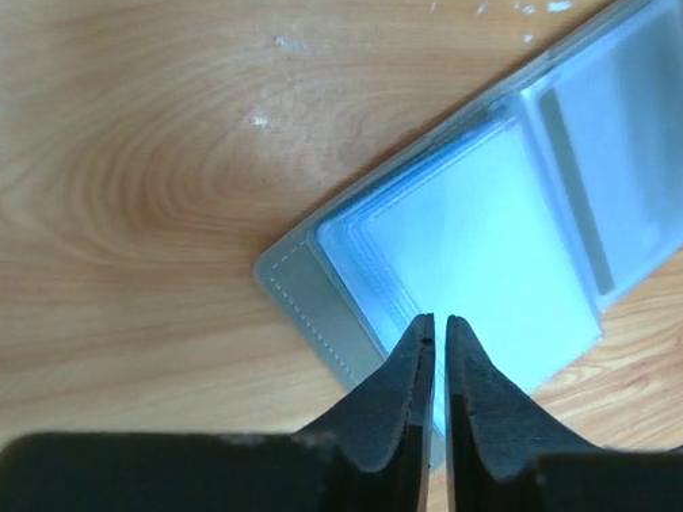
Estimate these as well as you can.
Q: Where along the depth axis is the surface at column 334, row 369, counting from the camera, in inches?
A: ~6.7 inches
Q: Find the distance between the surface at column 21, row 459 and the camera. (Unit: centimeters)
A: ~3.6 centimeters
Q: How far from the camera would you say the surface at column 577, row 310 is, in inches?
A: ~7.5 inches
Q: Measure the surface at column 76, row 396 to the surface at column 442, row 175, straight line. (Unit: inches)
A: ~4.1 inches
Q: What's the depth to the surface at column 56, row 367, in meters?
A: ~0.145 meters
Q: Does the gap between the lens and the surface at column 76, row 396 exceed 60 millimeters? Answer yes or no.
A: yes
